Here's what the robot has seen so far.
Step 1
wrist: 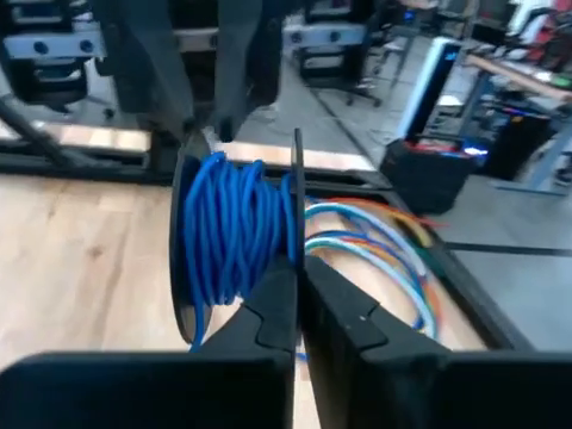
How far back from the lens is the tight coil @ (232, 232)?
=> In this image, the depth of the tight coil @ (232, 232) is roughly 112 millimetres.
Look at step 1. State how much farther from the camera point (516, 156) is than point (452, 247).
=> Depth-wise, point (516, 156) exceeds point (452, 247) by 870 millimetres.
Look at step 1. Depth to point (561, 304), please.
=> From the lens, point (561, 304) is about 1889 millimetres away.
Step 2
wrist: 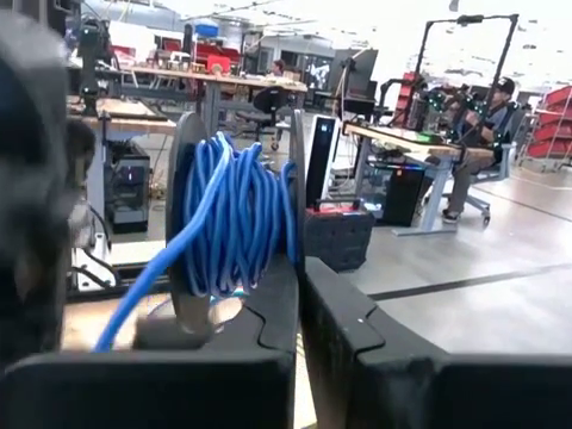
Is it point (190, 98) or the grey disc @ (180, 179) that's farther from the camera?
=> Out of point (190, 98) and the grey disc @ (180, 179), the one further from the camera is point (190, 98).
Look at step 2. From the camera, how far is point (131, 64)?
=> Point (131, 64) has a depth from the camera of 3988 millimetres.
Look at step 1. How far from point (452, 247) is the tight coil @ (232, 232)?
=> As the crow flies, the tight coil @ (232, 232) to point (452, 247) is 2192 millimetres.
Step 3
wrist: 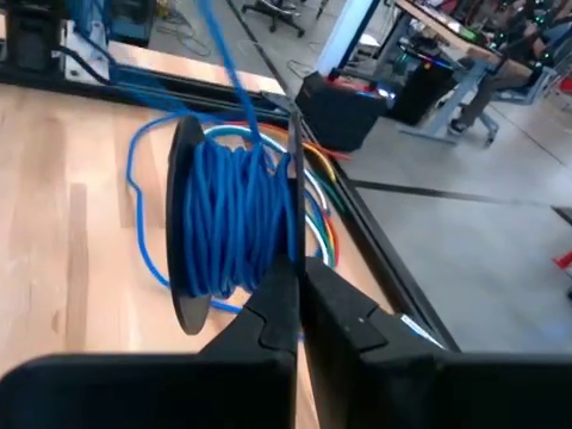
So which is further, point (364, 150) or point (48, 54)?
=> Of the pair point (364, 150) and point (48, 54), the one farther out is point (364, 150).
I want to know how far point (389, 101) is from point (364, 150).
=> The real-world distance between point (389, 101) and point (364, 150) is approximately 788 millimetres.
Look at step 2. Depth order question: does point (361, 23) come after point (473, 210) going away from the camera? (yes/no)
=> yes
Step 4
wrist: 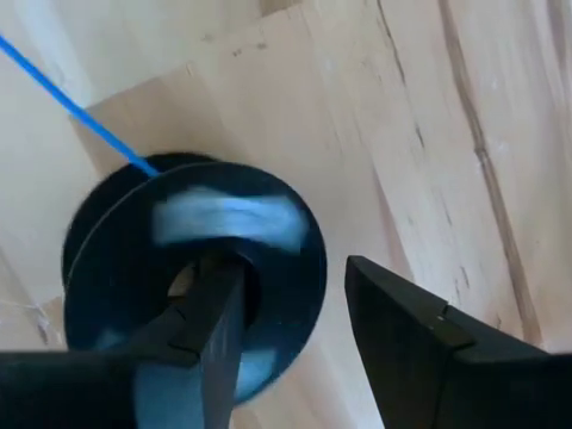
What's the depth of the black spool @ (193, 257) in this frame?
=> The black spool @ (193, 257) lies at roughly 98 millimetres from the camera.
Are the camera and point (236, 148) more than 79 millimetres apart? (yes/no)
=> yes
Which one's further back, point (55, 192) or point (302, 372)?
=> Of point (55, 192) and point (302, 372), the one sitting further away is point (302, 372).
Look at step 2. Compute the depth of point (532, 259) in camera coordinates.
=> Point (532, 259) appears at a camera distance of 3041 millimetres.
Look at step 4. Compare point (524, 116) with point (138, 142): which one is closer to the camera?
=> In the comparison between point (524, 116) and point (138, 142), the closer to the camera is point (138, 142).
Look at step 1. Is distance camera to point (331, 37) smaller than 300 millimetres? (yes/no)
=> yes
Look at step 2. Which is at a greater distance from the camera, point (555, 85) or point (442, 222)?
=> Between point (555, 85) and point (442, 222), the object deeper in the scene is point (555, 85).
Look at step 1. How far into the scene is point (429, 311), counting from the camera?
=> The camera is separated from point (429, 311) by 458 millimetres.
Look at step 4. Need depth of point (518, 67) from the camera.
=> Looking through the camera, point (518, 67) is about 131 millimetres away.
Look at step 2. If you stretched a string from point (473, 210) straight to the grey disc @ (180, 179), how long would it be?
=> Point (473, 210) and the grey disc @ (180, 179) are 4385 millimetres apart.
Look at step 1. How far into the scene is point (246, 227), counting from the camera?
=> The camera is separated from point (246, 227) by 112 millimetres.
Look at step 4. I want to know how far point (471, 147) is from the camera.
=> The image puts point (471, 147) at a depth of 133 millimetres.
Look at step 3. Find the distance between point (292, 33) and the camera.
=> The z-distance from the camera to point (292, 33) is 3765 millimetres.
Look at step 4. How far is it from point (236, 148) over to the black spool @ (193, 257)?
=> Point (236, 148) and the black spool @ (193, 257) sit about 38 millimetres from each other.
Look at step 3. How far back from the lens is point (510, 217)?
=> As far as I can tell, point (510, 217) is 2689 millimetres from the camera.
